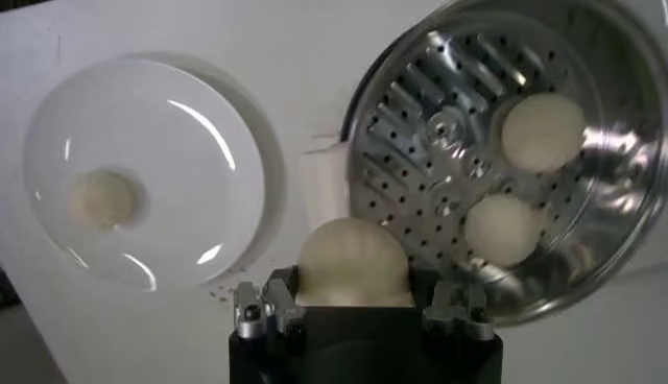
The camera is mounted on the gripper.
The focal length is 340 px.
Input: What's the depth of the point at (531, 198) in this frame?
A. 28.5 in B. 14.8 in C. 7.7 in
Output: B
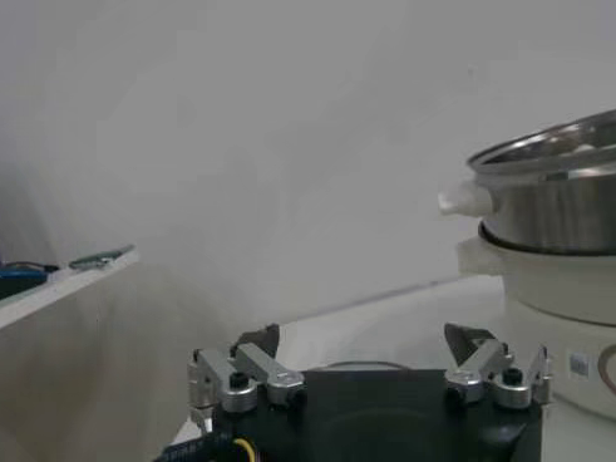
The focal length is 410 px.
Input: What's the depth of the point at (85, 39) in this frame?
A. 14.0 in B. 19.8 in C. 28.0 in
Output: C
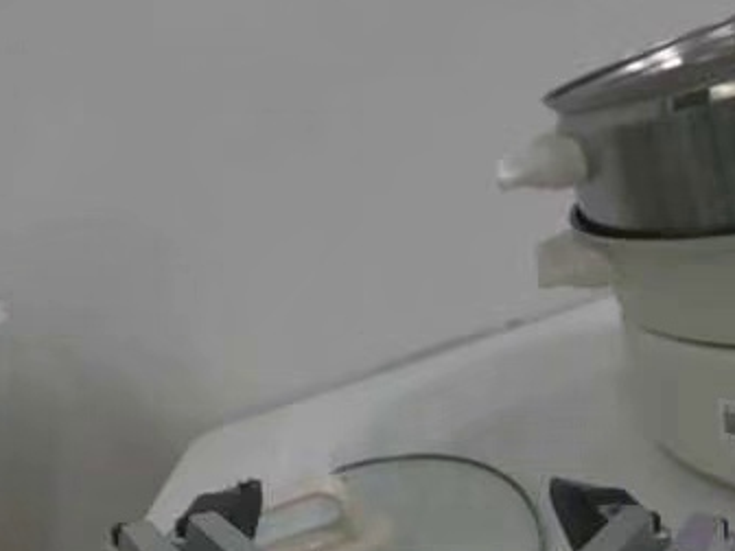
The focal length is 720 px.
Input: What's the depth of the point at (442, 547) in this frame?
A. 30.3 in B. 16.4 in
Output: B
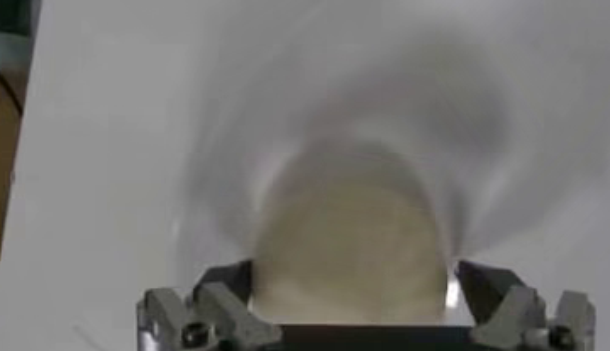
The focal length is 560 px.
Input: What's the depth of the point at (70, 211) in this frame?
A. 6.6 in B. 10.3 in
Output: B
